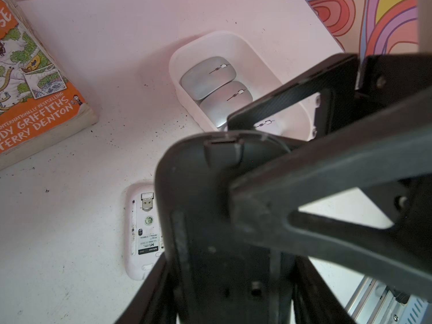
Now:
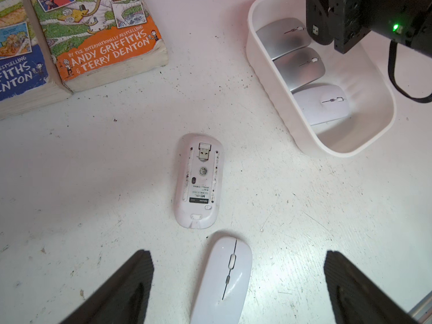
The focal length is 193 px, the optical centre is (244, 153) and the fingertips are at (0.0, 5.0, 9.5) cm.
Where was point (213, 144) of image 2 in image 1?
[156, 191]
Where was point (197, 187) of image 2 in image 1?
[144, 238]
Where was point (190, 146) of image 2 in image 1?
[132, 199]
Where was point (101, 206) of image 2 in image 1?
[43, 284]
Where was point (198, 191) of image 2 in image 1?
[146, 241]
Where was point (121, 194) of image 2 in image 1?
[65, 265]
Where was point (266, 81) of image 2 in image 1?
[198, 119]
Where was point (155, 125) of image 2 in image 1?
[93, 185]
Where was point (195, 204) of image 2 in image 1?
[145, 255]
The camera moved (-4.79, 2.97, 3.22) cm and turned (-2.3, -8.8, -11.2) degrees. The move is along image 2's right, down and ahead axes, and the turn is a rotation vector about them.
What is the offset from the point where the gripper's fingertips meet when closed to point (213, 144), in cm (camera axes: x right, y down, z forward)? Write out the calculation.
Match in image 1: (156, 191)
Lens distortion: small
With the camera's turn undone = (156, 191) rotated by (2.3, 8.8, 11.2) degrees = (185, 167)
Parallax in x = 185 - 213 = -28 px
Pixels from centre = 185 - 244 = -59 px
Depth = (focal length * move right - pixels from centre * move ahead) / parallax = (193 * (-4.79) - (-59) * 3.22) / (-28) = (-924.47 - (-189.98)) / (-28) = -734.49 / (-28) = 26.2 cm
Right of the camera = (x - centre x) * depth / focal length = (213 - 244) * 26.2 / 193 = -4.2 cm
Down from the camera = (y - centre y) * depth / focal length = (144 - 153) * 26.2 / 193 = -1.2 cm
Offset = (right, down, depth) - fingertips = (-4.2, -1.2, 26.2) - (0.0, 5.0, 9.5) = (-4.2, -6.2, 16.7) cm
If I closed now, would that point be between the fingertips? no
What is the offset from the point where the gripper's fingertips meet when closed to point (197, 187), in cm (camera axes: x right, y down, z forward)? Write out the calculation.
Match in image 1: (144, 238)
Lens distortion: small
With the camera's turn undone = (144, 238) rotated by (2.3, 8.8, 11.2) degrees = (168, 207)
Parallax in x = 168 - 197 = -29 px
Pixels from centre = 168 - 244 = -76 px
Depth = (focal length * move right - pixels from centre * move ahead) / parallax = (193 * (-4.79) - (-76) * 3.22) / (-29) = (-924.47 - (-244.72)) / (-29) = -679.75 / (-29) = 23.4 cm
Right of the camera = (x - centre x) * depth / focal length = (197 - 244) * 23.4 / 193 = -5.7 cm
Down from the camera = (y - centre y) * depth / focal length = (187 - 153) * 23.4 / 193 = 4.1 cm
Offset = (right, down, depth) - fingertips = (-5.7, 4.1, 23.4) - (0.0, 5.0, 9.5) = (-5.7, -0.9, 13.9) cm
If I closed now, would that point be between the fingertips? no
